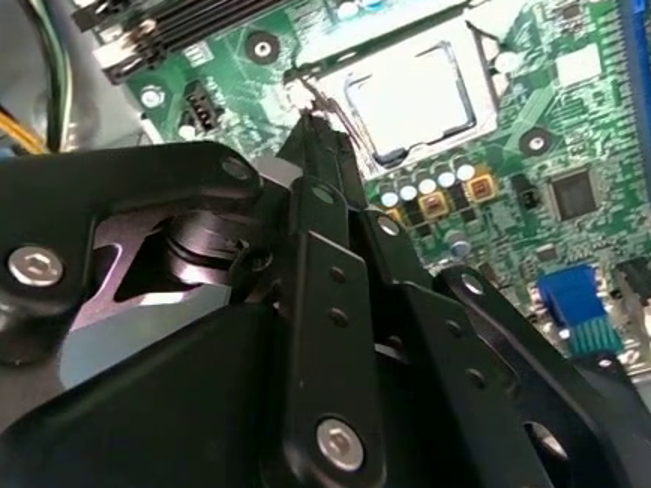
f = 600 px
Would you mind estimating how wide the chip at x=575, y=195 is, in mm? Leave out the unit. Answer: 15
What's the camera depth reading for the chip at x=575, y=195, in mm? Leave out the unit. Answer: 230
